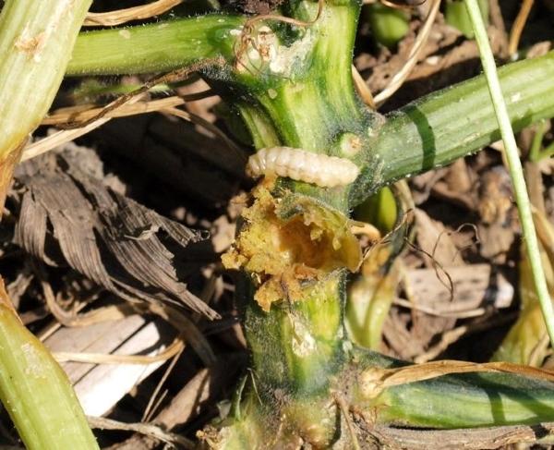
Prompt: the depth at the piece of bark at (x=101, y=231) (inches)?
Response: 11.1

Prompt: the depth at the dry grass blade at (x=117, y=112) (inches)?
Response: 10.8

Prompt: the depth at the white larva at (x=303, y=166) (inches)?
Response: 9.5

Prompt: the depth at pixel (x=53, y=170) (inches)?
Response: 11.8

